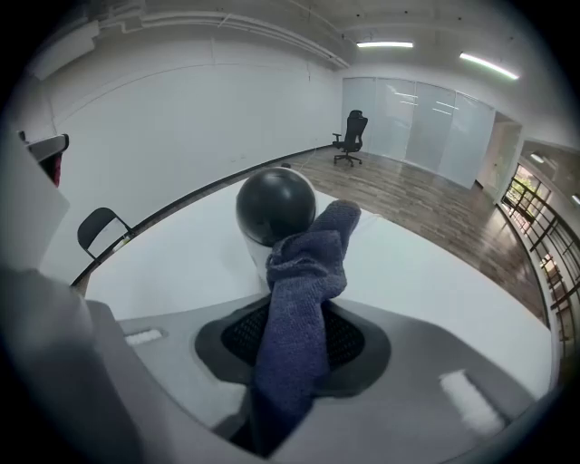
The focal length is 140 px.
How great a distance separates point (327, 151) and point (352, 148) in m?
1.319

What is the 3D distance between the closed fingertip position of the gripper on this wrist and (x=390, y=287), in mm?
122

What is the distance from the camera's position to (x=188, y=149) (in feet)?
5.347

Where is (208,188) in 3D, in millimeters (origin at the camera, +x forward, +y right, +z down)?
(2196, -1496, -725)

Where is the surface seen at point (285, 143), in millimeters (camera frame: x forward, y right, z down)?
(2838, -171, -1952)

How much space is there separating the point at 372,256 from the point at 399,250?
48 millimetres

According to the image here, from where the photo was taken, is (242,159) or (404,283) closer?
(404,283)

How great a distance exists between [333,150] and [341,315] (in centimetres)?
426.5

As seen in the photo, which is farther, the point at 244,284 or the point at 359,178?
the point at 359,178

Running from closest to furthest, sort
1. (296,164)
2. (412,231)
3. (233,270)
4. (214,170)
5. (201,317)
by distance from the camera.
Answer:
(201,317)
(233,270)
(412,231)
(214,170)
(296,164)

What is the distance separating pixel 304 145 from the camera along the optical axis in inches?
127.89

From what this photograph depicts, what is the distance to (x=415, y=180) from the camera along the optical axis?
1989 mm

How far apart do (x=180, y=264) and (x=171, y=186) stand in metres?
2.434

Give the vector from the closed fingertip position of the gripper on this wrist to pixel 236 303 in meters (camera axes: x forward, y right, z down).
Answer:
(0.028, -0.055, 0.028)

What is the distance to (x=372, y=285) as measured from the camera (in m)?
0.137

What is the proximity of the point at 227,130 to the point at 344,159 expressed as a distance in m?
2.476

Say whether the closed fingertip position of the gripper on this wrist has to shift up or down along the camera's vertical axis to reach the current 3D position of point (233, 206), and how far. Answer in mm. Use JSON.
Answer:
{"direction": "up", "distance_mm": 103}

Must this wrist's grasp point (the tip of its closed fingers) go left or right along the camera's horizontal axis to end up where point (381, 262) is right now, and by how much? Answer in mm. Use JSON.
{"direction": "right", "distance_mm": 121}

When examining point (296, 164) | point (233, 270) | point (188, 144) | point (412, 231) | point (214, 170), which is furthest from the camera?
point (296, 164)

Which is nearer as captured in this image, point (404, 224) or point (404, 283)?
point (404, 283)

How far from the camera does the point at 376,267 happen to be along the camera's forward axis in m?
0.153

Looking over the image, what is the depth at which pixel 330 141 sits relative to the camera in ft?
12.284

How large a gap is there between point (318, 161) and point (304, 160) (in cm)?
31.0

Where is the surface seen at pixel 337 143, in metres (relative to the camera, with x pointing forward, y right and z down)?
(2.415, 0.895, -1.709)

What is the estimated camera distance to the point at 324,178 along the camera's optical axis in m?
2.105

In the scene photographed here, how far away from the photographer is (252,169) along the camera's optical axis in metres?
2.650

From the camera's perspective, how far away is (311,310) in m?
0.083
